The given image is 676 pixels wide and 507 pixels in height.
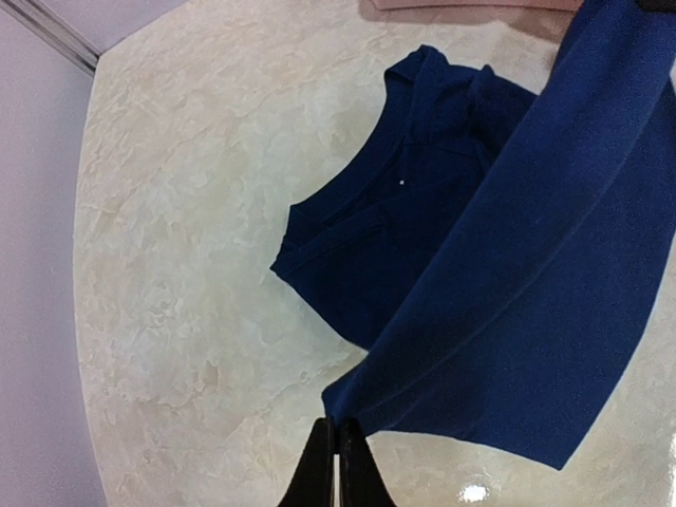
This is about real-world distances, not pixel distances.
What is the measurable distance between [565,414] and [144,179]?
0.407 meters

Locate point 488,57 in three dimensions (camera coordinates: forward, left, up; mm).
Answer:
(255, -128, 160)

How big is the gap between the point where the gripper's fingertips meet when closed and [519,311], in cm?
15.2

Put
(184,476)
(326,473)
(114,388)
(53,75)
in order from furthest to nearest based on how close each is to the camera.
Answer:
(53,75) > (114,388) > (184,476) > (326,473)

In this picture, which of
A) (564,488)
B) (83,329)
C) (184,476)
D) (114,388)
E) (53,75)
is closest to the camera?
(564,488)

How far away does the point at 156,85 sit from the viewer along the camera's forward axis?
35.0cm

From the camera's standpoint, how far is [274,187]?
27.7 centimetres

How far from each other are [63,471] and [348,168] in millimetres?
422

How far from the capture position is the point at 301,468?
6.7 cm

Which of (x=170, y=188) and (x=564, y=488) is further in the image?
(x=170, y=188)

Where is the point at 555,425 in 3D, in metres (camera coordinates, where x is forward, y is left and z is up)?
(0.184, -0.142, -0.114)

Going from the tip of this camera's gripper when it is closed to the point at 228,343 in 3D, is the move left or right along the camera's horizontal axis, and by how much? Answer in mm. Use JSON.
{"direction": "left", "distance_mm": 82}

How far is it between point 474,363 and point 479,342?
0.043 feet

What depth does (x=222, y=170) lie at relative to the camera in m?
0.295

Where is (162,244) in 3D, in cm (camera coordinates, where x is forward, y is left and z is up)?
(29.6, 15.4, 0.3)

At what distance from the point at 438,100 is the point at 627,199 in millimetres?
153

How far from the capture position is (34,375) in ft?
0.878

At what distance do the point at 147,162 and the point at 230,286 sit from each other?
0.558 ft

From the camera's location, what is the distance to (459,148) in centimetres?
23.6

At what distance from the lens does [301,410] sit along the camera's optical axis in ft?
0.769

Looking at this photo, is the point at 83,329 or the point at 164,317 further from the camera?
the point at 83,329

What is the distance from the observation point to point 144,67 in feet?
1.208

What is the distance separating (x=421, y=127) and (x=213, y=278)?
0.196m

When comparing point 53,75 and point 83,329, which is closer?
point 83,329

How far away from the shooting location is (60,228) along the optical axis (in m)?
0.346

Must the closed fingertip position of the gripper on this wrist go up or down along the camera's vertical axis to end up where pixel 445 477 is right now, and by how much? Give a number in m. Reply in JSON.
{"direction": "down", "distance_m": 0.101}

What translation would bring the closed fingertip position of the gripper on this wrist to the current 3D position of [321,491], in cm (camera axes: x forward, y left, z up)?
(-3.3, 0.3, 0.5)
